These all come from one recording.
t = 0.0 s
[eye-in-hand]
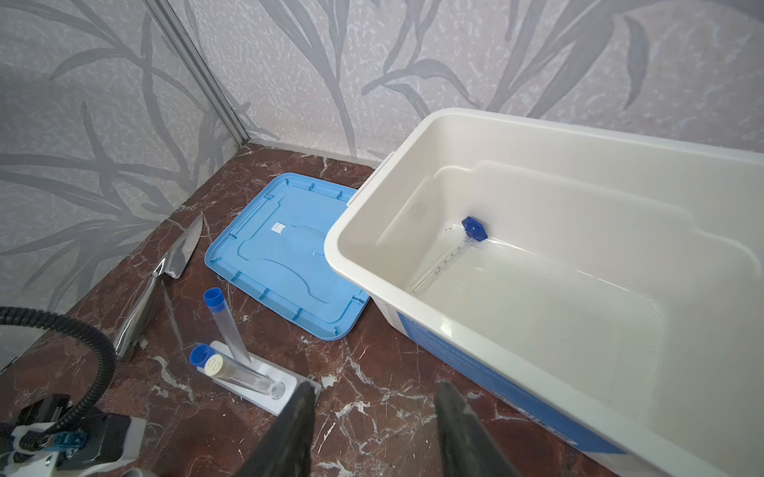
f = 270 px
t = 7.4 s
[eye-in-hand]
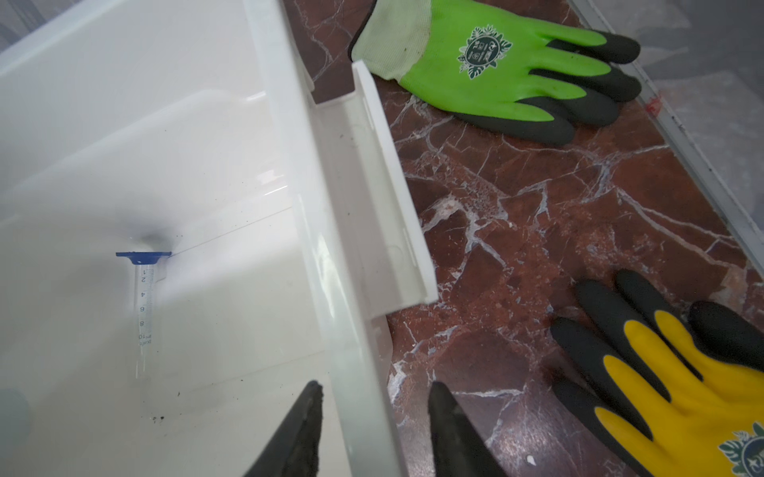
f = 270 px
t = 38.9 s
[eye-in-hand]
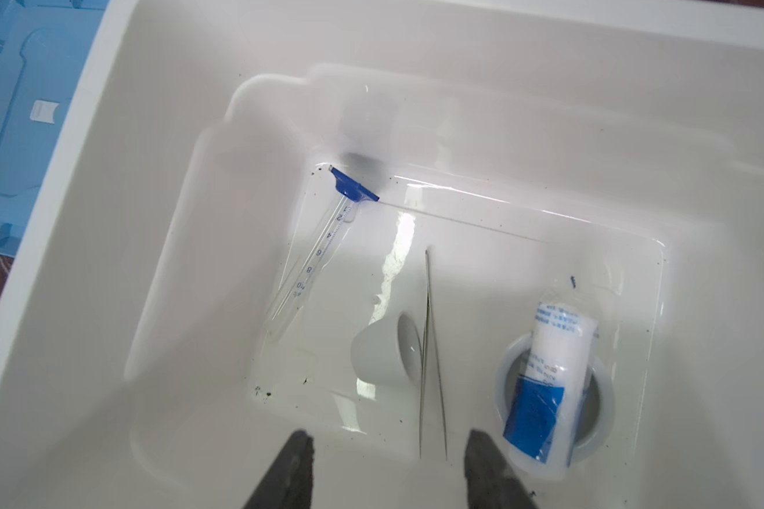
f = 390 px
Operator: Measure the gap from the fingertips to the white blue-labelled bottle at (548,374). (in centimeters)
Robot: 14.5
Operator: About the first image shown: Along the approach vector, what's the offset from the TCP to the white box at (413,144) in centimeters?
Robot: 25.2
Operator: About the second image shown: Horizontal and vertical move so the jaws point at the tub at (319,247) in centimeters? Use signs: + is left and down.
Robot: [1.5, -4.8]
